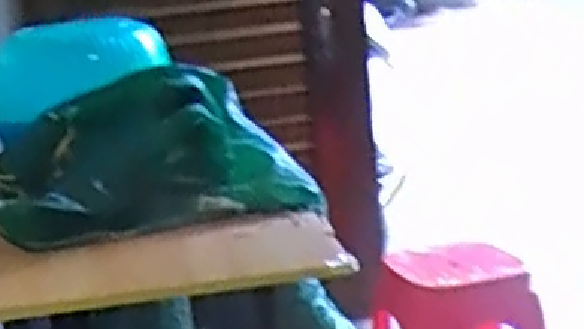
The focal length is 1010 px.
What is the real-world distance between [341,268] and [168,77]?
0.566 meters

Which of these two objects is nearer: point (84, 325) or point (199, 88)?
point (84, 325)

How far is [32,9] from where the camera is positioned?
8.547 feet

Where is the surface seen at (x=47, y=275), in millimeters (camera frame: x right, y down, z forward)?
(-380, 173, 1542)

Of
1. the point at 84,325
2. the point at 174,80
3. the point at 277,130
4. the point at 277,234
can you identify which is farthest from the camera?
the point at 277,130

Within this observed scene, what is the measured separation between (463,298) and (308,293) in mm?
678

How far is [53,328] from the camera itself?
4.644 ft

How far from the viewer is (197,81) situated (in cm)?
182.0

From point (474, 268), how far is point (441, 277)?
10.0cm

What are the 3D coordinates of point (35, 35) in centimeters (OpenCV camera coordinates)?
(-50.9, -25.7, 197.9)

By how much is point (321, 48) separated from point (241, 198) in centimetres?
114.4

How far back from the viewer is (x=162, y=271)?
1.560 meters

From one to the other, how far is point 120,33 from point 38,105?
294mm

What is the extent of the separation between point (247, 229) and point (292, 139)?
49.17 inches

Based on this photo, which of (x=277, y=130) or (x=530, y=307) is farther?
(x=277, y=130)

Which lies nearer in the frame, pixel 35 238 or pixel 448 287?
pixel 35 238

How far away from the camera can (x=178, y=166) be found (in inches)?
71.73

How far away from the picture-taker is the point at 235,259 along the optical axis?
156.8 cm

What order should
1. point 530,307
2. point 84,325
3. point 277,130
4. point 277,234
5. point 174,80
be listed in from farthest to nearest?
point 277,130 → point 530,307 → point 174,80 → point 277,234 → point 84,325

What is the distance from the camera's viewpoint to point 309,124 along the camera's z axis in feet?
9.408

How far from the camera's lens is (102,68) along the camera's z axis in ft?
6.287

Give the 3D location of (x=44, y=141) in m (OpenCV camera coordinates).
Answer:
(-0.426, -0.040, 1.710)

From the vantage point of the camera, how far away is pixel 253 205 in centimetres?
168.2
